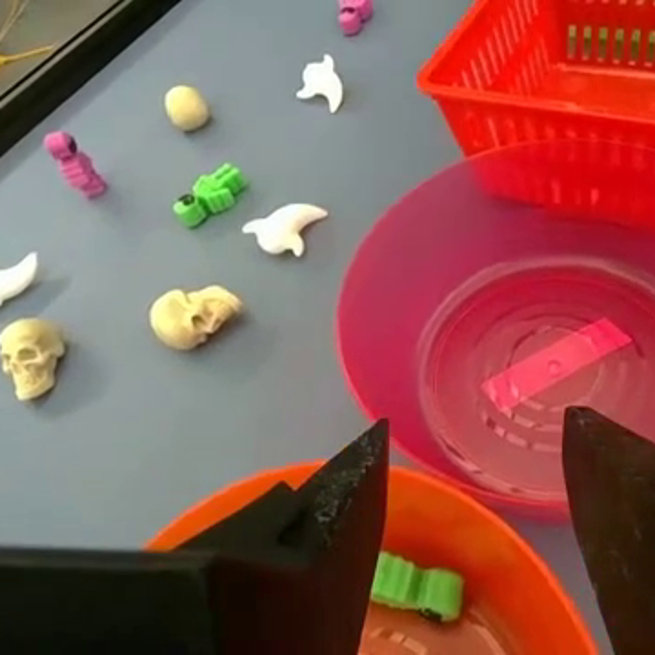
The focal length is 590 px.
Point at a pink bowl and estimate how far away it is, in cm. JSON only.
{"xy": [574, 279], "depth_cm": 20.7}
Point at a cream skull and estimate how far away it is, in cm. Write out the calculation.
Pixel: (31, 346)
Edges: (28, 318), (39, 395)
Size in pixels = √((39 - 28)² + (395 - 318)²) = 78 px
Physical size ≈ 3.2 cm
Distance = focal length × physical size / size in pixels = 590 × 3.2 / 78 = 24.2 cm
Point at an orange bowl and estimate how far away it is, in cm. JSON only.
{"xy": [448, 534], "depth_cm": 14.2}
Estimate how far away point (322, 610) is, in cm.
6.1
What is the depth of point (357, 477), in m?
0.076
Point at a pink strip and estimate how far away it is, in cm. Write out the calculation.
Pixel: (537, 372)
Edges: (491, 398), (617, 328)
Size in pixels = √((617 - 491)² + (398 - 328)²) = 144 px
Physical size ≈ 4.8 cm
Distance = focal length × physical size / size in pixels = 590 × 4.8 / 144 = 19.7 cm
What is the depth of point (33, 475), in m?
0.216
